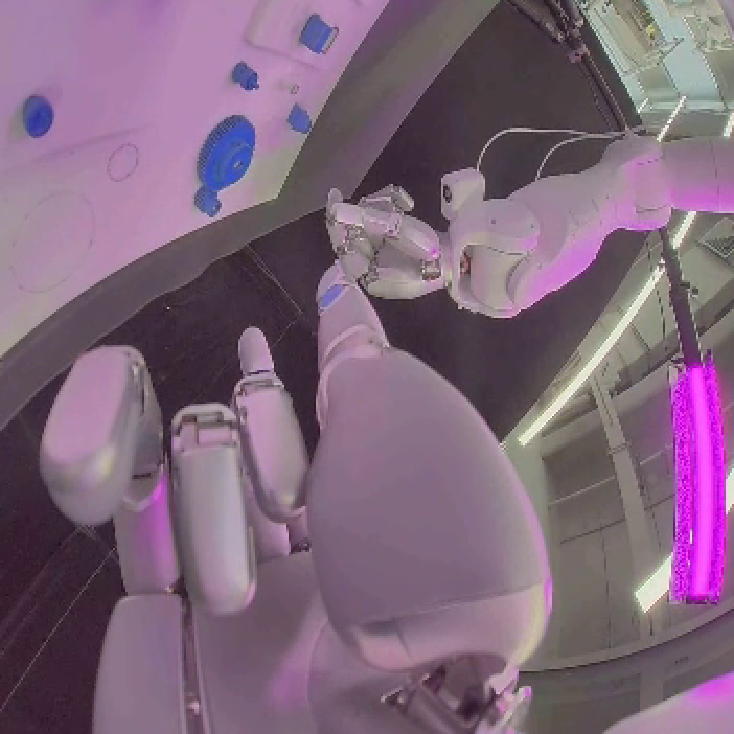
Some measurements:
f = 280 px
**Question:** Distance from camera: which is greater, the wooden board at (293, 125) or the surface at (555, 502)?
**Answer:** Wooden board not found.

